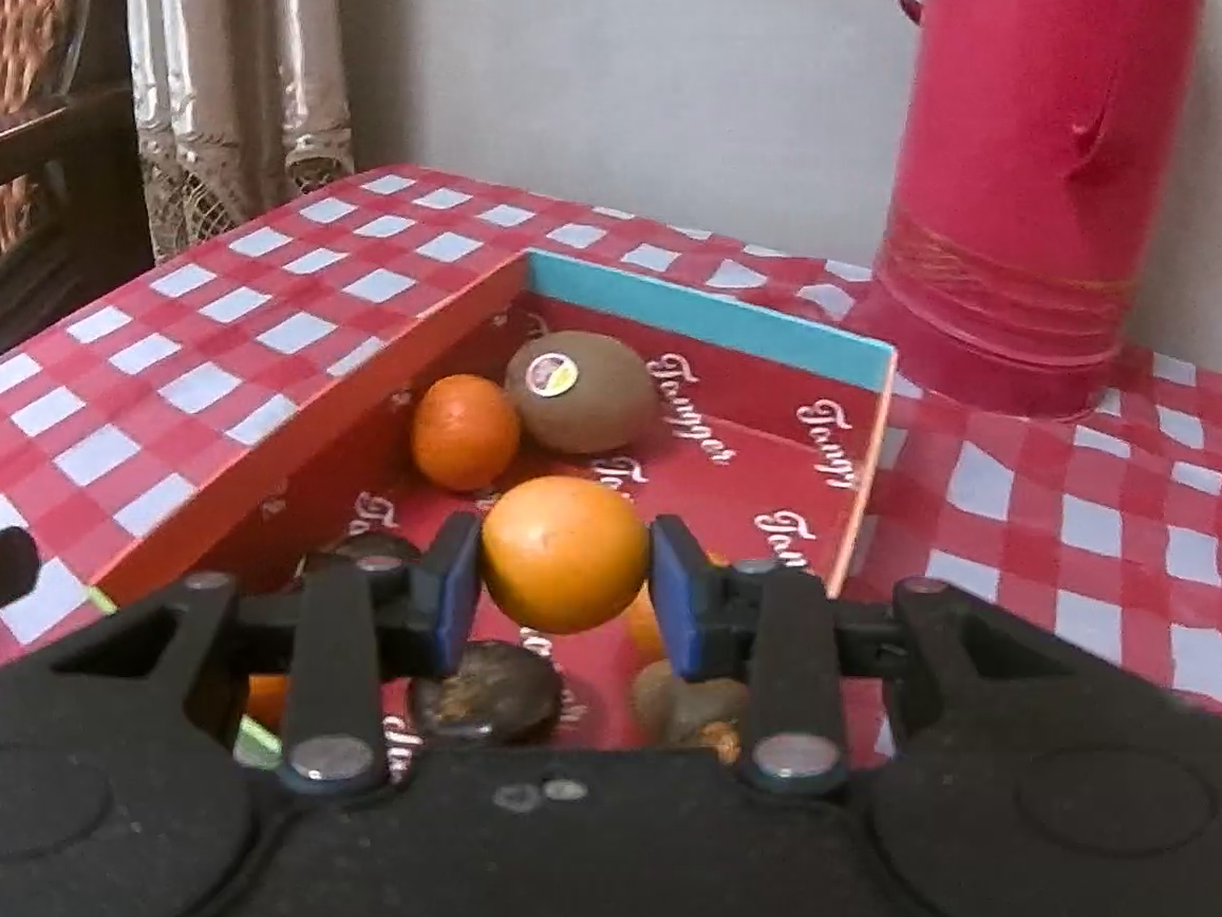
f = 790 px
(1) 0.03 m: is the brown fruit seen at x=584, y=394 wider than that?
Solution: yes
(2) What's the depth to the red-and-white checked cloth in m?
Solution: 0.282
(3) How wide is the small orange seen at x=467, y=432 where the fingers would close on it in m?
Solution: 0.040
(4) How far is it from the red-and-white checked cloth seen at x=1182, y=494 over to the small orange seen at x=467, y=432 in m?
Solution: 0.328
